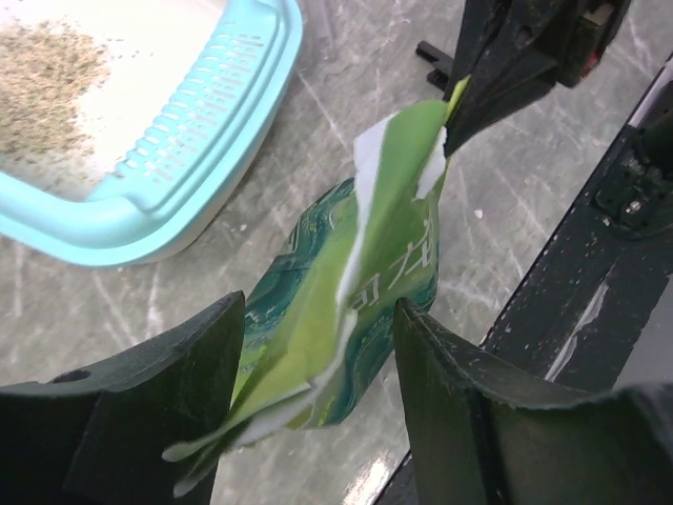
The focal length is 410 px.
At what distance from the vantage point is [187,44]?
48.2cm

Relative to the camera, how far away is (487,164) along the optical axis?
1.462 ft

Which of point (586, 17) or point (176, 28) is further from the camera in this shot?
point (176, 28)

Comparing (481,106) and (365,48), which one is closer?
(481,106)

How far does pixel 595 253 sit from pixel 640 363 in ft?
0.36

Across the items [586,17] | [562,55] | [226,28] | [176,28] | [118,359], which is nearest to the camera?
[118,359]

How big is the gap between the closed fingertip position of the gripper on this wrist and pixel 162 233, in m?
0.22

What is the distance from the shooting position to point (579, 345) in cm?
38.5

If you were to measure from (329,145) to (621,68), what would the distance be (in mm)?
366

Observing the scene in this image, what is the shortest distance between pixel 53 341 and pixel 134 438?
1.301ft

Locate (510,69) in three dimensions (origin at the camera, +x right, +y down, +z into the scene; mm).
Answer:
(89, -94, 207)

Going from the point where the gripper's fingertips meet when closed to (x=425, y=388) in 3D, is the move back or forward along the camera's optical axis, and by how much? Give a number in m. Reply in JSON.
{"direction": "back", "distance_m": 0.053}

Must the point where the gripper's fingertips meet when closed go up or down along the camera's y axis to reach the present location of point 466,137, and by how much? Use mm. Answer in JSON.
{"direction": "up", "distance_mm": 85}

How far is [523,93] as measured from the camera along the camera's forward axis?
9.10 inches

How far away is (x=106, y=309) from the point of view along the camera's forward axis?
0.40m

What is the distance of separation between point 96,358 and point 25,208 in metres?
0.15

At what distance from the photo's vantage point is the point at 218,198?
0.38m

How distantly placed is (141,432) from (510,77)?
0.751ft

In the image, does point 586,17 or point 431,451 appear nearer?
point 431,451

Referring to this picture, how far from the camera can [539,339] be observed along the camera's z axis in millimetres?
390

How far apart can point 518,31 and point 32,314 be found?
0.46 m

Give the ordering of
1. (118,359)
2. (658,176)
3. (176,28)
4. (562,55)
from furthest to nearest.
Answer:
(176,28) → (658,176) → (562,55) → (118,359)

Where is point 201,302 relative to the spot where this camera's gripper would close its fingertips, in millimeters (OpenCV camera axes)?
(-124, 28, 249)

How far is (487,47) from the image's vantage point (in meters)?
0.20

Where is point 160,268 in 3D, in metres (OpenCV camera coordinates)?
(-0.174, 0.014, 0.408)

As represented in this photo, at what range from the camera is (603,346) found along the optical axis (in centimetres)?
38.5

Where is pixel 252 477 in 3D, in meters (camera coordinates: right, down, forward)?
(-0.071, 0.193, 0.355)
